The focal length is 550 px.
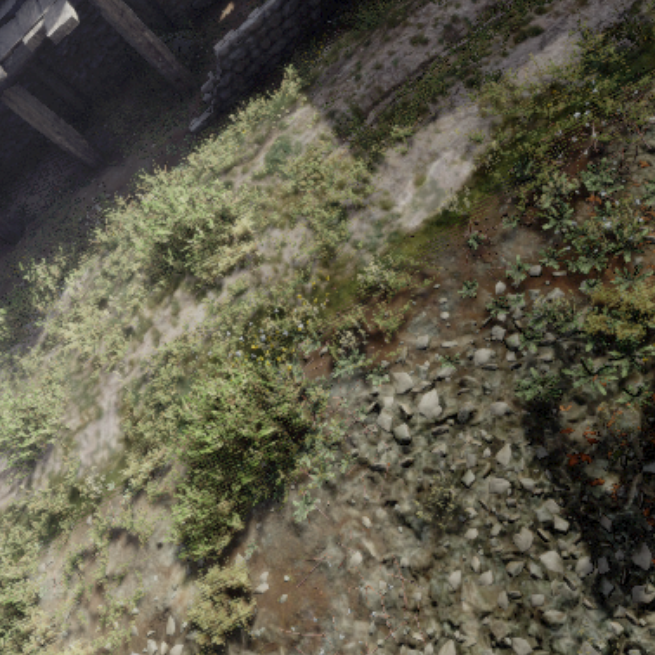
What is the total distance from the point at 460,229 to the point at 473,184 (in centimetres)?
59

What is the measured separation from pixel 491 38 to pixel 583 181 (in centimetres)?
273

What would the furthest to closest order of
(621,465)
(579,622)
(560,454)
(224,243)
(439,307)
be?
1. (224,243)
2. (439,307)
3. (560,454)
4. (621,465)
5. (579,622)

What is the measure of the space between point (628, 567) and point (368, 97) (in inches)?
266

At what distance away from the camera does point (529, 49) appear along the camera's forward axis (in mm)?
6780

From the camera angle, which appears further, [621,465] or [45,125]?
[45,125]

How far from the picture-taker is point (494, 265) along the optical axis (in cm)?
587

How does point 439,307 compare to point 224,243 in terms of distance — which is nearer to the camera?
point 439,307

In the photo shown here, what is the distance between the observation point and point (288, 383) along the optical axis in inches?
243

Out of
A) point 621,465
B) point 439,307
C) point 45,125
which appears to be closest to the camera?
point 621,465

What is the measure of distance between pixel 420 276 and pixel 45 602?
616 cm

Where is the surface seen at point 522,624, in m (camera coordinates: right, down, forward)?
(1.60, 2.43, 4.29)

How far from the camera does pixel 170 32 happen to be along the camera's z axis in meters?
12.2

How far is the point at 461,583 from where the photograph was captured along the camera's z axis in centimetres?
467

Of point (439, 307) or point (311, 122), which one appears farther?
point (311, 122)

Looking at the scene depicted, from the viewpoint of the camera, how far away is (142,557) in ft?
21.9

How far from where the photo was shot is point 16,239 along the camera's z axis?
12.0 meters

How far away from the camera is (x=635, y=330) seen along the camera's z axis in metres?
4.74

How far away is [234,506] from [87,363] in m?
3.79

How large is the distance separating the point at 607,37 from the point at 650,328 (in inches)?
146

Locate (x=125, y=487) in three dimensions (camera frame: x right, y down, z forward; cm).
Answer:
(-255, 208, 733)

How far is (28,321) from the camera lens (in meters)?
9.71

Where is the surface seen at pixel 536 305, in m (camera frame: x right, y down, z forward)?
(2.07, -0.21, 5.29)
